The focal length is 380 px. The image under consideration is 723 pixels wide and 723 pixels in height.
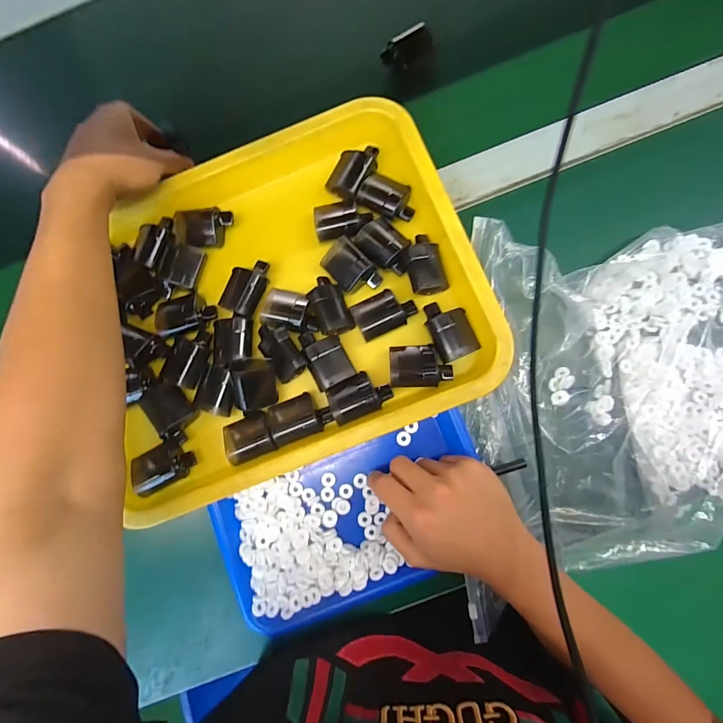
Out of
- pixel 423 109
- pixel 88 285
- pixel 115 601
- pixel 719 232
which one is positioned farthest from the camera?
pixel 423 109

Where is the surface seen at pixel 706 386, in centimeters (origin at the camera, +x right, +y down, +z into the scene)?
(32.3, 2.3, 35.2)

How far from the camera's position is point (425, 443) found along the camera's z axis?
0.365m

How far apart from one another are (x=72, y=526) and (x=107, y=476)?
3.5cm

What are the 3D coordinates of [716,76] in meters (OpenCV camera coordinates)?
(0.378, -0.303, 0.400)

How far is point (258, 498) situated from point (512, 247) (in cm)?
33.7

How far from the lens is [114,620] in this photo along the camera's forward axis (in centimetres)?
22.1

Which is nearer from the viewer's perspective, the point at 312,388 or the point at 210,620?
the point at 312,388

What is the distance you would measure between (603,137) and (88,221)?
48.4 centimetres

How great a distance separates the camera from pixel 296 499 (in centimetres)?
36.5

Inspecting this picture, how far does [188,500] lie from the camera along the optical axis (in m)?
0.316

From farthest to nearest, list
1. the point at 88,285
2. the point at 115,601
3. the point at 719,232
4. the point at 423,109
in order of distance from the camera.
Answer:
the point at 423,109, the point at 719,232, the point at 88,285, the point at 115,601

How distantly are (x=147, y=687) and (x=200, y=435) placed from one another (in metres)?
0.248

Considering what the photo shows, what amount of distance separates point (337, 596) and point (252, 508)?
0.111 meters

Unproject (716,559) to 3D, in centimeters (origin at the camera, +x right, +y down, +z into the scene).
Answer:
(101.9, 56.8, 108.0)

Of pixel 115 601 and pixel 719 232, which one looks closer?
pixel 115 601

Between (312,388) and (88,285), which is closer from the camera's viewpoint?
(88,285)

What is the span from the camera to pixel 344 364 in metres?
0.337

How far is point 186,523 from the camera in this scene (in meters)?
0.405

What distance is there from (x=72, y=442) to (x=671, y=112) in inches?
24.19

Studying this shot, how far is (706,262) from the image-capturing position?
0.363 m

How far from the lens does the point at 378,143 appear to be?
36.5 centimetres

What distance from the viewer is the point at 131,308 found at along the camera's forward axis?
14.16 inches
